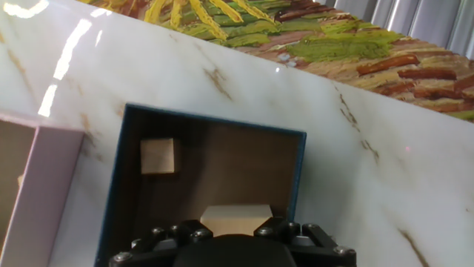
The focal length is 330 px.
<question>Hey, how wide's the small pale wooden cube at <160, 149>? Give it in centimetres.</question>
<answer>~3.4 centimetres.</answer>
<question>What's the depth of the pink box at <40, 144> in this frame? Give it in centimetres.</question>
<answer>~27.4 centimetres.</answer>
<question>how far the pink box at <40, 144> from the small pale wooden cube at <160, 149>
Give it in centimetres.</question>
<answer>~9.5 centimetres.</answer>
